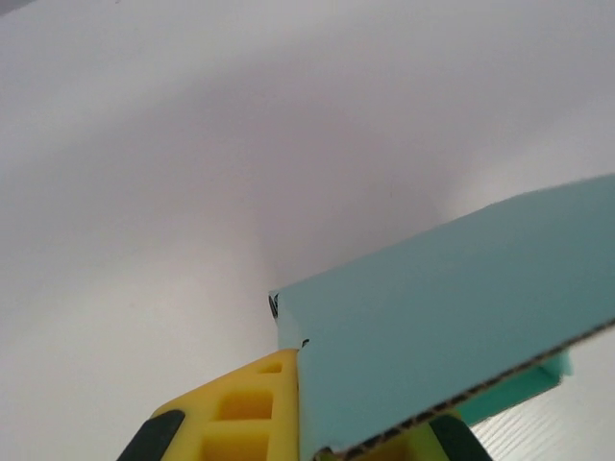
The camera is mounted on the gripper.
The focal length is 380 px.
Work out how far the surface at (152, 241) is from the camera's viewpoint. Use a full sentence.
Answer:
The surface at (152, 241) is at a depth of 0.270 metres.
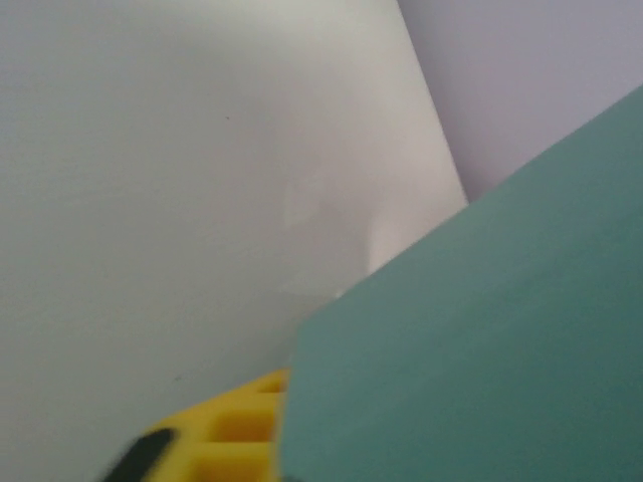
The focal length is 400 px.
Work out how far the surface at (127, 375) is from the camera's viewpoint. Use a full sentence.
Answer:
The surface at (127, 375) is at a depth of 0.154 metres.
